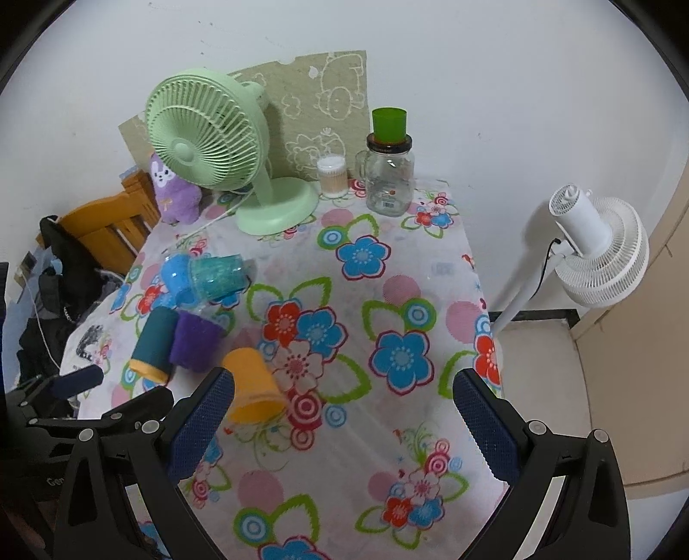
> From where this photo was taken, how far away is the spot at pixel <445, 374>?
29.5 cm.
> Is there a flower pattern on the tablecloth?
Yes, it has colourful flowers.
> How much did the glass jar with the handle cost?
The photo can't tell me its price.
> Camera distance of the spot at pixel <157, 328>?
31.5 cm.
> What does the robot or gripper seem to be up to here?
It seems to be getting ready to pick up or sort the items lying on the table.
